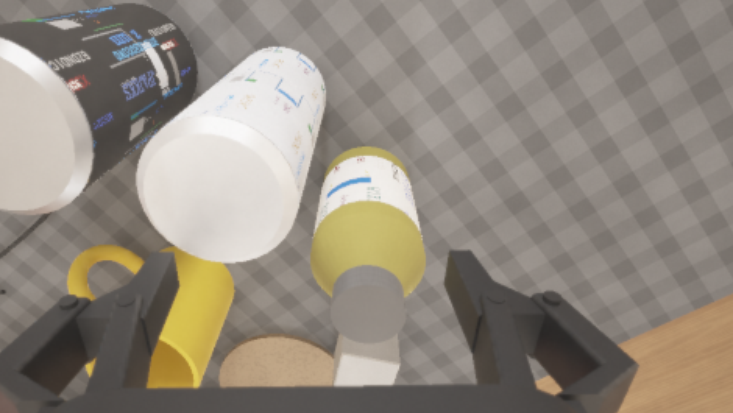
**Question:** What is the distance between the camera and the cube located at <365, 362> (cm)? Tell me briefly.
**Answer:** 30.5 centimetres, roughly.

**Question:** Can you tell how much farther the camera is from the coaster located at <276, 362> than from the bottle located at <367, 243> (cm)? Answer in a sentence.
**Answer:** My estimate is 15.8 centimetres.

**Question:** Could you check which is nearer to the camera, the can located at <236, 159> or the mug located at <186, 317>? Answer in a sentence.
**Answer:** Pretty sure it's the can.

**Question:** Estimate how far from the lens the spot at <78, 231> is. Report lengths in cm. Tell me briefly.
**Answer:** Estimated at 30.2 centimetres.

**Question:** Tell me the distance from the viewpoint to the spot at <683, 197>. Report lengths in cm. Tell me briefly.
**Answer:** About 29.3 centimetres from the camera.

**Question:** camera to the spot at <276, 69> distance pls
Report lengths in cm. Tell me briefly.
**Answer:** 19.8 centimetres from the camera.

